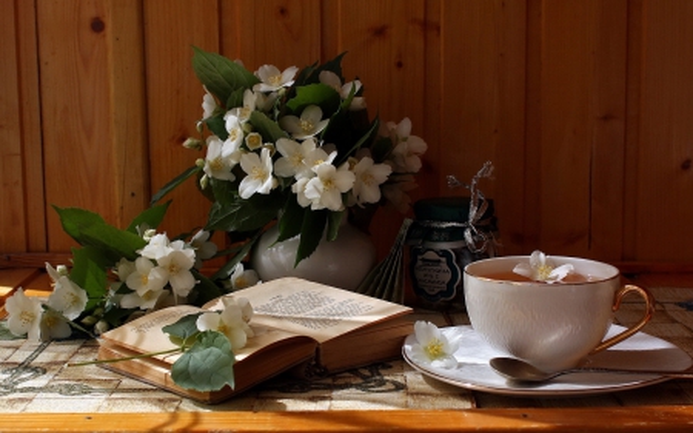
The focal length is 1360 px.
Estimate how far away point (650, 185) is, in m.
1.176
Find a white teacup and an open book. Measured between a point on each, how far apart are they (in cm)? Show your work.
White teacup: pixel (547, 310), depth ≈ 81.4 cm
Open book: pixel (277, 339), depth ≈ 85.2 cm
Offset across the image ≈ 16.4 cm
Depth offset = 85.2 − 81.4 = 3.8 cm
Distance = √(offset across the image² + depth offset²) = √(16.4² + 3.8²) = 16.8 cm
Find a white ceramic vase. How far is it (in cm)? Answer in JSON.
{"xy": [321, 262], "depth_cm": 104.1}
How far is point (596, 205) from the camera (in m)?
1.178
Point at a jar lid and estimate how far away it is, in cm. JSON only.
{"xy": [447, 208], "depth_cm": 103.9}
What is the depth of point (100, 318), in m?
0.984
